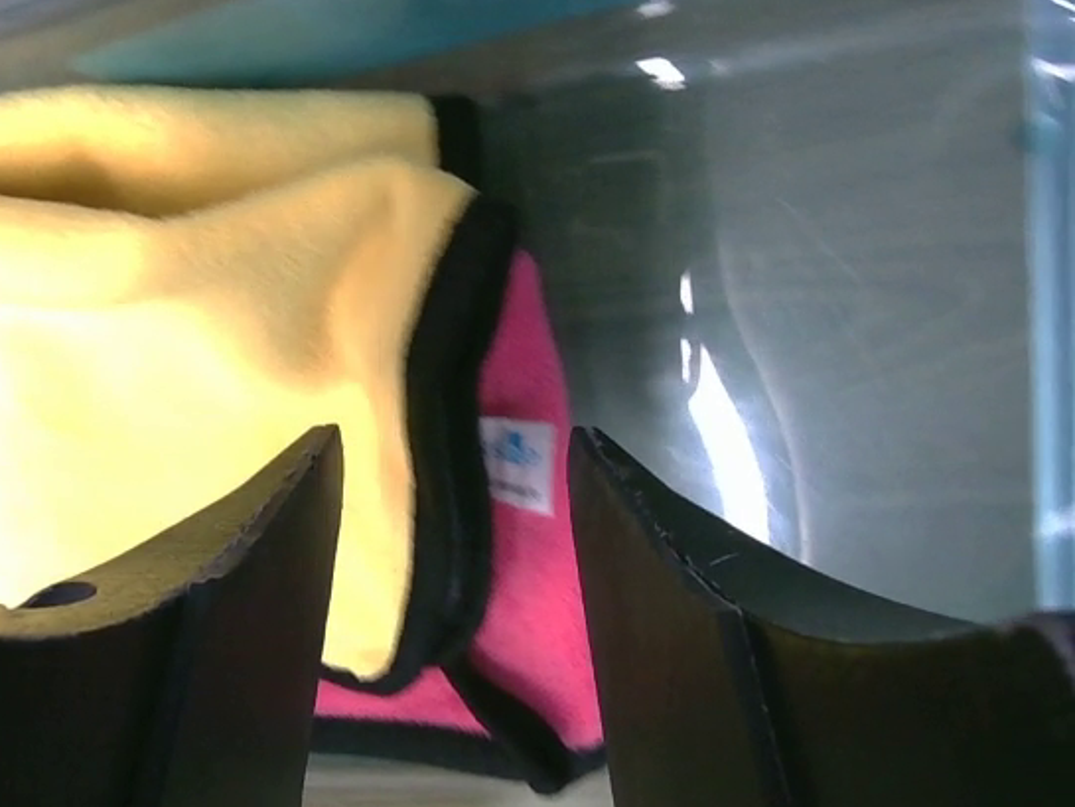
Edge to edge, the white care label at pixel <515, 444> spans 16 mm.
Checking the yellow towel at pixel <95, 296> against the white care label at pixel <515, 444>, the farther from the camera turns out to be the white care label.
